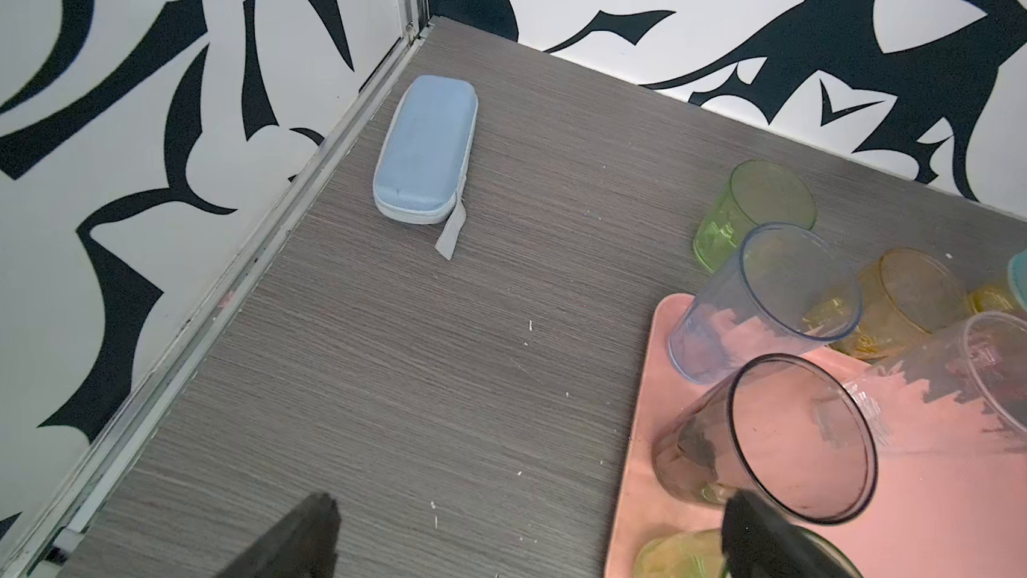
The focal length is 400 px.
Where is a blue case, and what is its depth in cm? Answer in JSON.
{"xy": [422, 165], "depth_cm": 39.5}
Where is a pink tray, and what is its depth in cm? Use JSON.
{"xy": [956, 549], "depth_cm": 34.1}
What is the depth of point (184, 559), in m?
0.27
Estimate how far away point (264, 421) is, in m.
0.32
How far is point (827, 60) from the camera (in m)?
0.51
